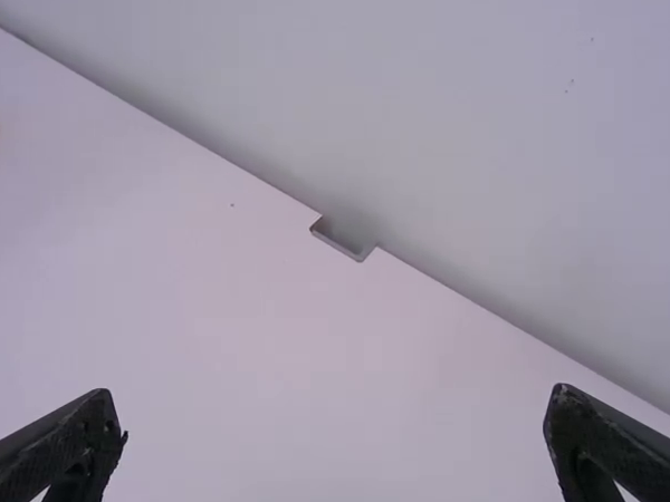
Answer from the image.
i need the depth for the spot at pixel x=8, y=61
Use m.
0.556
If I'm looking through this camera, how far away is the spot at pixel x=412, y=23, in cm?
33.0
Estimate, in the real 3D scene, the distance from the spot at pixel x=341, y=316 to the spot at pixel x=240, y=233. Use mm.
129
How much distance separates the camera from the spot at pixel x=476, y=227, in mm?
396
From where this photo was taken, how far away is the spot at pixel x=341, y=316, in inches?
14.9
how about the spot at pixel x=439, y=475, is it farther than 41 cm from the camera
no
